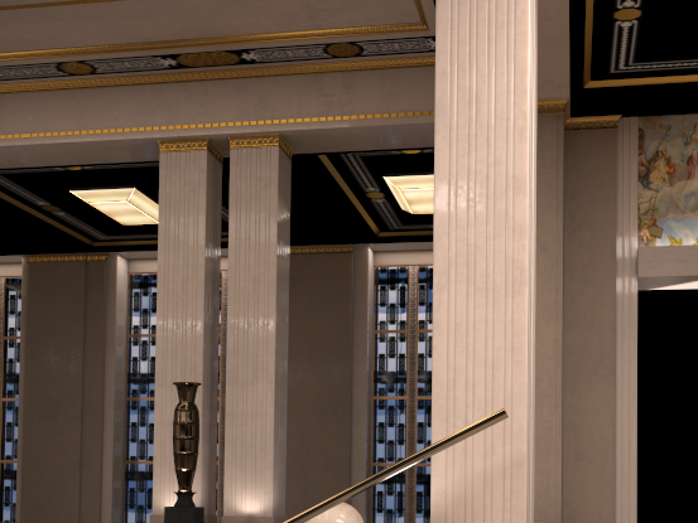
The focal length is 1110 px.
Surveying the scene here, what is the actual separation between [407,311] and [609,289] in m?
8.30

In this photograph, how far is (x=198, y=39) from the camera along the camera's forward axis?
15.2 meters

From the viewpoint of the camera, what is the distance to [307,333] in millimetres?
22111

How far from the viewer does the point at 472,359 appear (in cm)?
819

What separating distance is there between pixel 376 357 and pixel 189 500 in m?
9.18

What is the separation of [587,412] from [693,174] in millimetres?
3333

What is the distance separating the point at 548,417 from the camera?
1359 cm

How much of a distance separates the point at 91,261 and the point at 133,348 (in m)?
1.98

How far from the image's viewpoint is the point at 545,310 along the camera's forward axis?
1388 centimetres

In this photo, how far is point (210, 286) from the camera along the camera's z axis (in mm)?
15852

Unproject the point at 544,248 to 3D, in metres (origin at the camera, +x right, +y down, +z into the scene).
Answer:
(2.43, -0.14, 14.05)

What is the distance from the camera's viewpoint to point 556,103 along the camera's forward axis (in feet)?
47.2

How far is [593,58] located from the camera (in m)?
13.5

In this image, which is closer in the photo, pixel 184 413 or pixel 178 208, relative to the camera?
pixel 184 413

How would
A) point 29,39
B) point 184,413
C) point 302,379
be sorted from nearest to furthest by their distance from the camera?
point 184,413, point 29,39, point 302,379

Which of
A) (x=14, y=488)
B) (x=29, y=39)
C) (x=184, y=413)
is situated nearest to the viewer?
(x=184, y=413)

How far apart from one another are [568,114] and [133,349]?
11941 millimetres

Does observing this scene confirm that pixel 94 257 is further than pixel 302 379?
Yes

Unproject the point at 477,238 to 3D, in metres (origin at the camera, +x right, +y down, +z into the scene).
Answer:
(0.95, -0.16, 8.37)

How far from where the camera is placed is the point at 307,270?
73.4ft

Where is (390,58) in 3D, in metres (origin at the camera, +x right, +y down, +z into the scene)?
(0.55, -2.66, 15.48)

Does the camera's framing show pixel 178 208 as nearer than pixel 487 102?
No

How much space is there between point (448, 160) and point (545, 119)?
6.17 m
